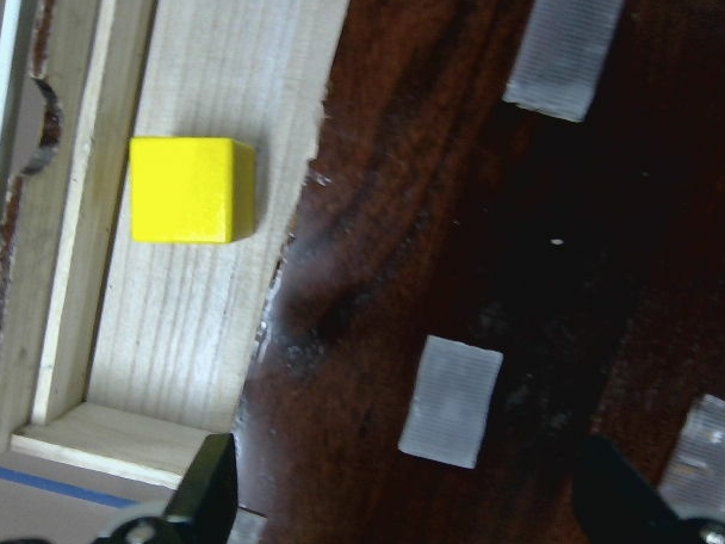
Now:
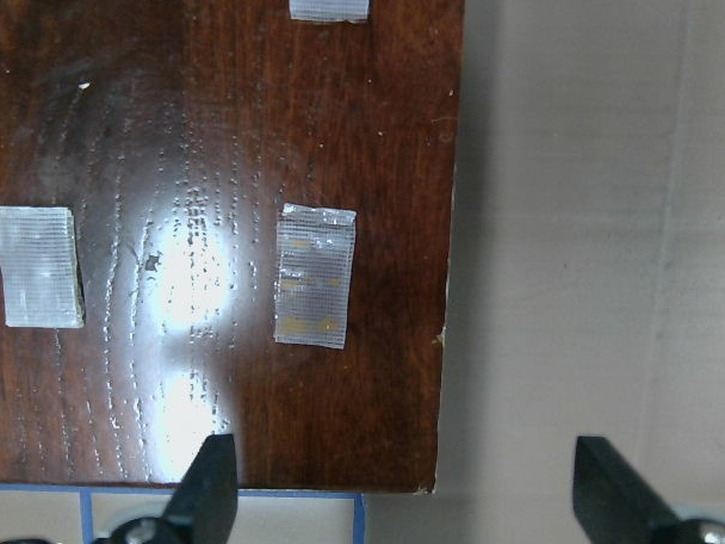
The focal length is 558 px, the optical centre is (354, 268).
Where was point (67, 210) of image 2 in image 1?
[501, 356]
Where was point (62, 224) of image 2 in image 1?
[491, 368]
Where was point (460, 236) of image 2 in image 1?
hidden
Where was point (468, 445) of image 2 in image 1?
out of view
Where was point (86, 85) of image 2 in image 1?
[559, 241]
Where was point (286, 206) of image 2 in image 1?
[707, 397]
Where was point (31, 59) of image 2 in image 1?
[512, 203]
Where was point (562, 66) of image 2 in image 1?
out of view
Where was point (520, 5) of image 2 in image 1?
out of view
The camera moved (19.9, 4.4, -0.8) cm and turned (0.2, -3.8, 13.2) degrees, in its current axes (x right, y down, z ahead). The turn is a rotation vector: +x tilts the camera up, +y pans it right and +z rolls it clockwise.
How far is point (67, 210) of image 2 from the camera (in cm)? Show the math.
Same point in image 1: (501, 356)
Lens distortion: small
Corrected for the turn = (501, 356) rotated by (-0.2, 3.8, -13.2) degrees = (558, 319)
Disparity in x = 558 - 67 = 491 px
Pixels from centre = 558 - 354 = 204 px
Depth = (focal length * move right - pixels from centre * move ahead) / disparity = (558 * 19.9 - 204 * (-0.8)) / 491 = (11104.2 - (-163.2)) / 491 = 11267.4 / 491 = 22.9 cm
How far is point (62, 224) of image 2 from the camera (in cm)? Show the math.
Same point in image 1: (491, 368)
Lens distortion: small
Corrected for the turn = (491, 368) rotated by (-0.2, 3.8, -13.2) degrees = (551, 333)
Disparity in x = 551 - 62 = 489 px
Pixels from centre = 551 - 354 = 197 px
Depth = (focal length * move right - pixels from centre * move ahead) / disparity = (558 * 19.9 - 197 * (-0.8)) / 489 = (11104.2 - (-157.6)) / 489 = 11261.8 / 489 = 23.0 cm
